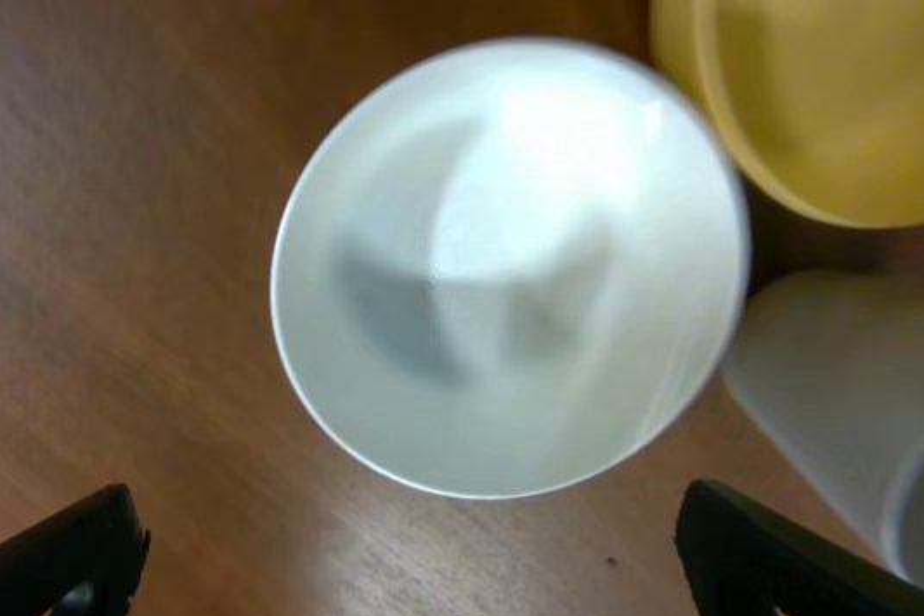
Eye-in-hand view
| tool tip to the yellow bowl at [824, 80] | 18 cm. |
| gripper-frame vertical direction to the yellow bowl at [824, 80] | Up. |
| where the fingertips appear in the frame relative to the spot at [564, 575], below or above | Above. |
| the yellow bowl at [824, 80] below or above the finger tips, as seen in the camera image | Above. |
